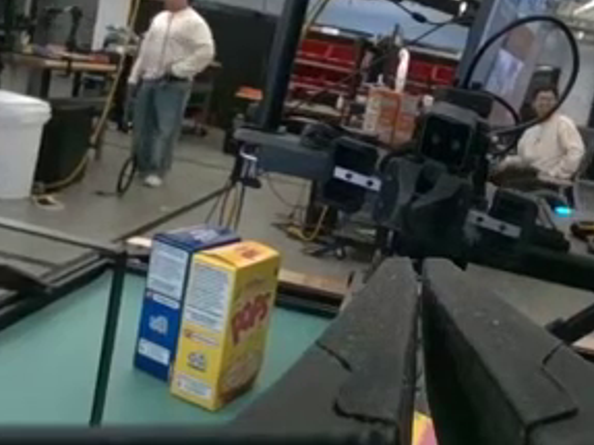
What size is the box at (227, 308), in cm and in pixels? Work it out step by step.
True size: about 13.3 cm
Edges: (207, 407), (241, 243)
Apparent size = sqrt((241 - 207)^2 + (407 - 243)^2) = 167 px
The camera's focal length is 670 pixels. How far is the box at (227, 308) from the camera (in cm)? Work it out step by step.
Depth = focal length * true size / apparent size = 670 * 13.3 / 167 = 53.4 cm
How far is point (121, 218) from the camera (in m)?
3.749
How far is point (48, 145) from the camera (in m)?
4.119
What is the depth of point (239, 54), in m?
4.978
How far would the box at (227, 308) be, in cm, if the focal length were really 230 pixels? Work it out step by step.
Depth = focal length * true size / apparent size = 230 * 13.3 / 167 = 18.3 cm
